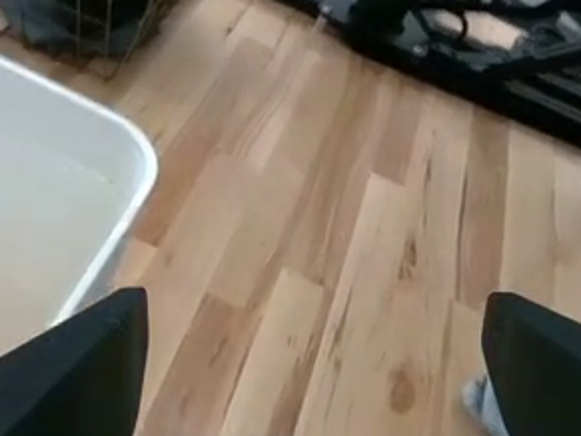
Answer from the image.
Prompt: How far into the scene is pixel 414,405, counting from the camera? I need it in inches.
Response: Pixel 414,405 sits about 17.9 inches away.

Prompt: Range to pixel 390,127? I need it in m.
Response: Somewhere near 0.654 meters.

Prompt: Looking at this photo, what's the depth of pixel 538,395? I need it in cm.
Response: It's roughly 9.1 centimeters from the lens.

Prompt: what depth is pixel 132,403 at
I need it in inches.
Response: The depth is 3.8 inches.

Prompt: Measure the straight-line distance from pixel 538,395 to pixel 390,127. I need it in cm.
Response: About 57.8 centimeters apart.

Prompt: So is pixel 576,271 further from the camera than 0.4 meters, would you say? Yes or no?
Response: yes

